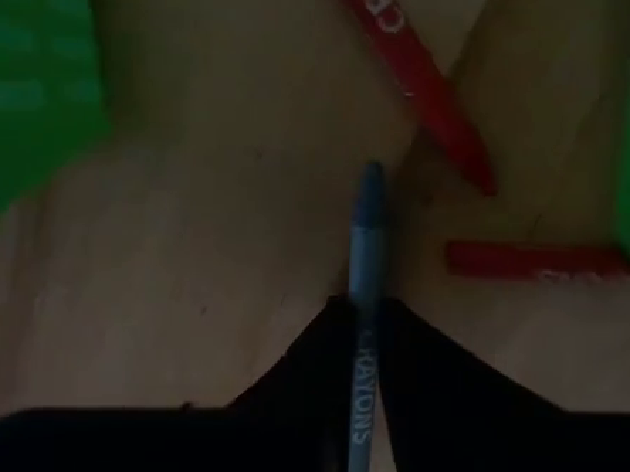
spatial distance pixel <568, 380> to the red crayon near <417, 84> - 9 cm
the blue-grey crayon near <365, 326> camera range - 11 cm
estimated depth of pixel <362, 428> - 11 cm
